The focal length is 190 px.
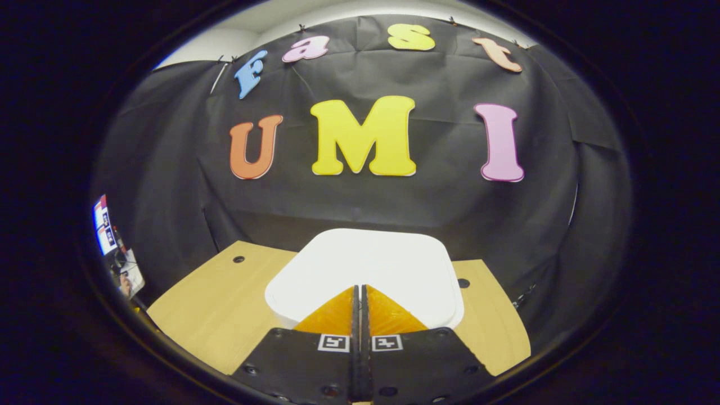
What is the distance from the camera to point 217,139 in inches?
24.39

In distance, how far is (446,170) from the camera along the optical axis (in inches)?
20.02

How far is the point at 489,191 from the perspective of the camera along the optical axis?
47.9cm

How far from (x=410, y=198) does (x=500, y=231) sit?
39.2 centimetres

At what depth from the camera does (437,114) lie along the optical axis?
0.462m

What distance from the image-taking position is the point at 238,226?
0.754m

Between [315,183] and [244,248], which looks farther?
[244,248]

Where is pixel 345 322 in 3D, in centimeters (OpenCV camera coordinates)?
(-1.0, 8.2, 9.0)

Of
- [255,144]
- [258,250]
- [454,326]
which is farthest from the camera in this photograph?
[258,250]

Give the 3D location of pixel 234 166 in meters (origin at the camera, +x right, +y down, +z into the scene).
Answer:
(-0.584, -0.215, 0.649)

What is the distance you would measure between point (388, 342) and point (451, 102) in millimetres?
661

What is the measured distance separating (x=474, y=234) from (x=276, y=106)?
0.960 m

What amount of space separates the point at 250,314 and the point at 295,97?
2.827 feet

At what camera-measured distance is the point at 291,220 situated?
2.194 feet

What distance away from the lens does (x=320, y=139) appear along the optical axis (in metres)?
0.572

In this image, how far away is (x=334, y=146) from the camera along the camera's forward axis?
571 millimetres

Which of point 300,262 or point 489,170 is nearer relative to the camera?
point 300,262

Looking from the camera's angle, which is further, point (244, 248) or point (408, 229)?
point (244, 248)

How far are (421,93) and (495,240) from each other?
66.0 cm

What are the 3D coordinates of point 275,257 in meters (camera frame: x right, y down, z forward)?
(-0.358, 0.234, 0.652)

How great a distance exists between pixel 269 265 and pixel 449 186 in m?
0.725

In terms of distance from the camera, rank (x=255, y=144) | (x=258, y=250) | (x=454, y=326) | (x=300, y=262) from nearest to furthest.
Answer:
(x=454, y=326)
(x=300, y=262)
(x=255, y=144)
(x=258, y=250)

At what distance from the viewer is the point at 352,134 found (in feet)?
1.788
